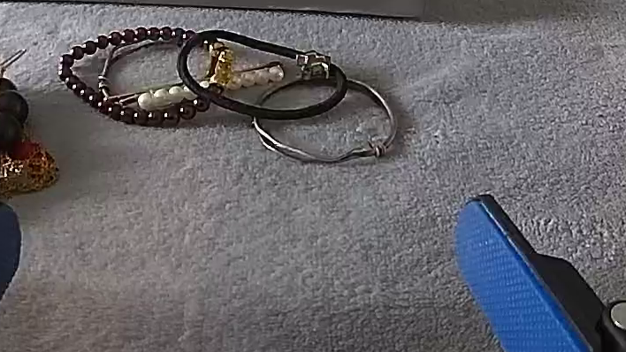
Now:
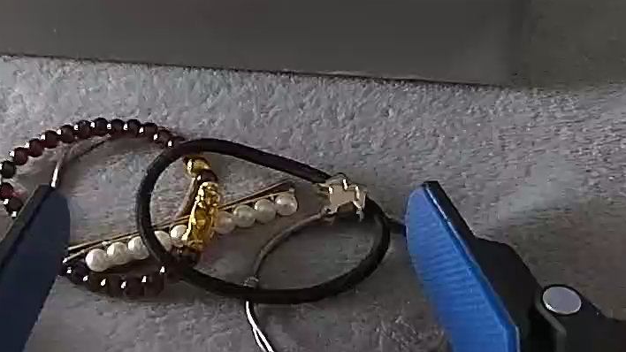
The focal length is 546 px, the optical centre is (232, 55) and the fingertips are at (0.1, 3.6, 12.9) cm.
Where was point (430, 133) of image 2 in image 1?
[370, 41]
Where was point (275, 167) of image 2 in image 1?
[268, 50]
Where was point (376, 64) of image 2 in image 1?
out of view
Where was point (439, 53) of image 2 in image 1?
out of view
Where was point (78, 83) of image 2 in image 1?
[117, 16]
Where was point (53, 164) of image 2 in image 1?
[102, 60]
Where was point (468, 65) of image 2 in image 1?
[394, 2]
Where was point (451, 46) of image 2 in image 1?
out of view
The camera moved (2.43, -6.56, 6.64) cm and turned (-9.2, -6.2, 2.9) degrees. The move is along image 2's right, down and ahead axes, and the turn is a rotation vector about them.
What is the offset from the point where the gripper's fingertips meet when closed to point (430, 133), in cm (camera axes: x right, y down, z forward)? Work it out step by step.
Same point in image 1: (370, 41)
Lens distortion: small
With the camera's turn undone = (370, 41) rotated by (9.2, 6.2, -2.9) degrees = (435, -59)
Disparity in y = -59 - 133 = -192 px
Pixels from centre = -59 - 55 = -114 px
Depth = (focal length * move down - pixels from centre * move ahead) / disparity = (546 * (-6.56) - (-114) * 6.64) / (-192) = (-3581.76 - (-756.96)) / (-192) = -2824.8 / (-192) = 14.7 cm
Right of the camera ≈ 5.6 cm
Down from the camera ≈ 2.2 cm
From the fingertips = (right, down, depth) - fingertips = (5.6, 2.2, 14.7) - (0.1, 3.6, 12.9) = (5.5, -1.4, 1.8) cm
Is that point where the fingertips would close? no
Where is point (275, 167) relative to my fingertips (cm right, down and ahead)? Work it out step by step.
Same point in image 1: (268, 50)
Lens distortion: small
With the camera's turn undone = (268, 50) rotated by (9.2, 6.2, -2.9) degrees = (327, -43)
Disparity in y = -43 - 167 = -210 px
Pixels from centre = -43 - 55 = -98 px
Depth = (focal length * move down - pixels from centre * move ahead) / disparity = (546 * (-6.56) - (-98) * 6.64) / (-210) = (-3581.76 - (-650.72)) / (-210) = -2931.04 / (-210) = 14.0 cm
Right of the camera = (x - centre x) * depth / focal length = (275 - 232) * 14.0 / 546 = 1.1 cm
Down from the camera = (y - centre y) * depth / focal length = (167 - 55) * 14.0 / 546 = 2.9 cm
From the fingertips = (right, down, depth) - fingertips = (1.1, 2.9, 14.0) - (0.1, 3.6, 12.9) = (1.0, -0.7, 1.1) cm
Is that point where the fingertips would close? maybe
